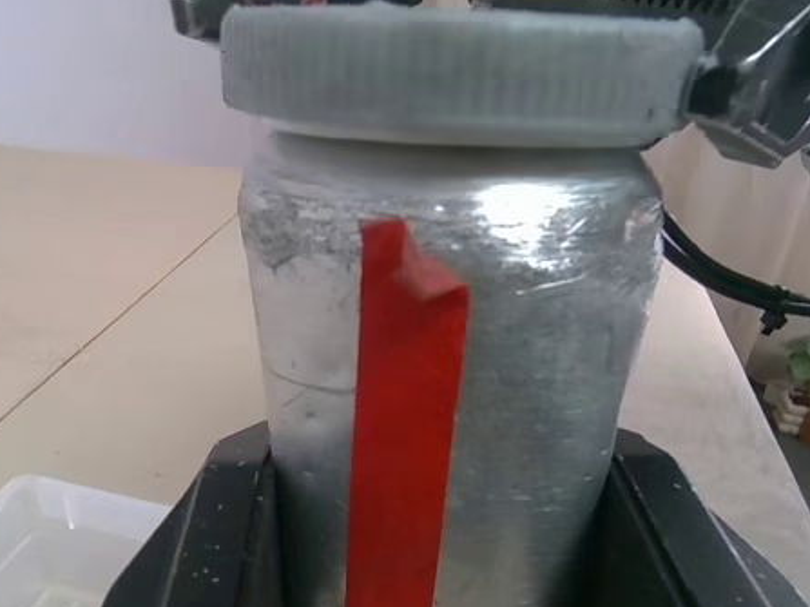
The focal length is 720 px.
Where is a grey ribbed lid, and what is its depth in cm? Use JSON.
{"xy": [376, 71], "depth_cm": 5.7}
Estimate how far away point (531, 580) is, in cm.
7.6
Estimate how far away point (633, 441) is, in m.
0.083
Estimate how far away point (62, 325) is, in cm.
44.5
